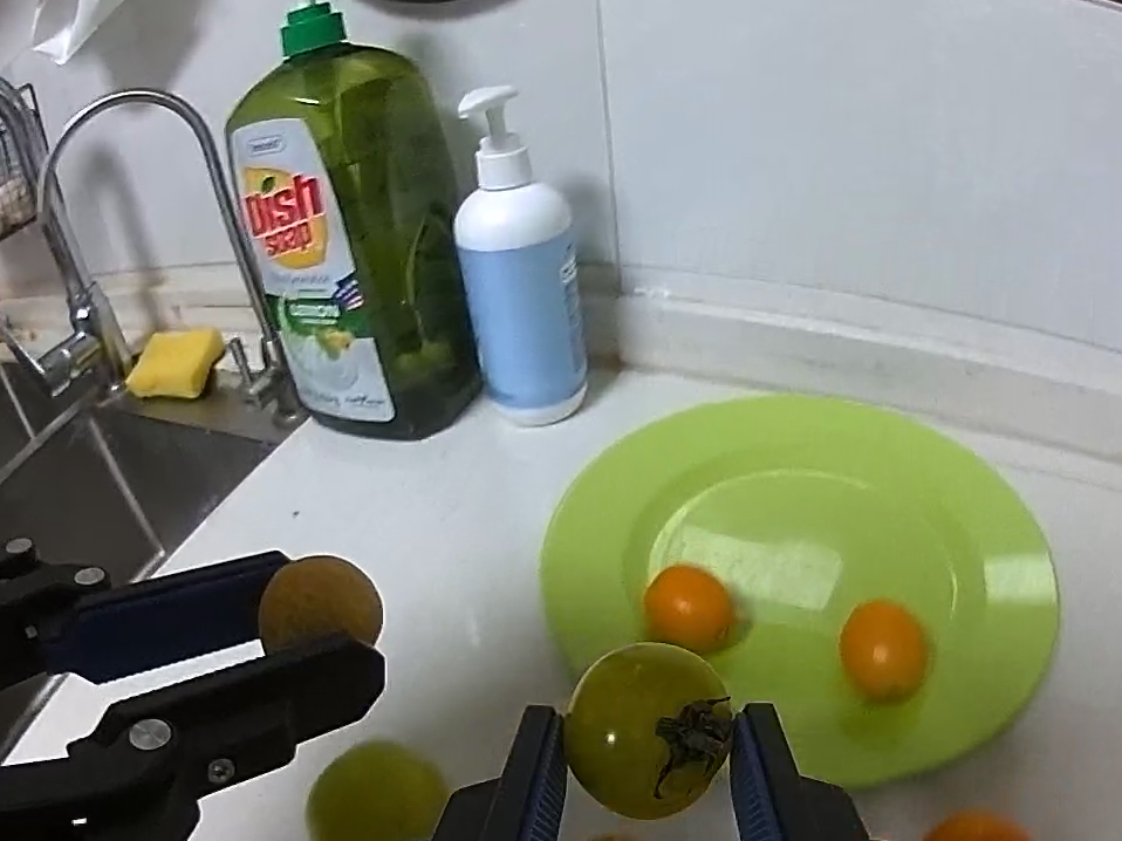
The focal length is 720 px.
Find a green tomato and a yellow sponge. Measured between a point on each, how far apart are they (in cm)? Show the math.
Green tomato: at (637, 744), depth ~ 11.1 cm
Yellow sponge: at (173, 363), depth ~ 49.8 cm
Gap across the image ~ 42.9 cm
Depth gap = 49.8 - 11.1 = 38.7 cm
Distance = sqrt(gap across the image**2 + depth gap**2) = sqrt(42.9**2 + 38.7**2) = 57.8 cm
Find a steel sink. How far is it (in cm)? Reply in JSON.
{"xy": [50, 474], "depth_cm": 45.6}
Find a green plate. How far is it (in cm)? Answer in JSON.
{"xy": [989, 474], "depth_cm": 32.2}
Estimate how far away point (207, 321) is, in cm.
55.9
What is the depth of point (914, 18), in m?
0.26
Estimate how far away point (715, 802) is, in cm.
23.7
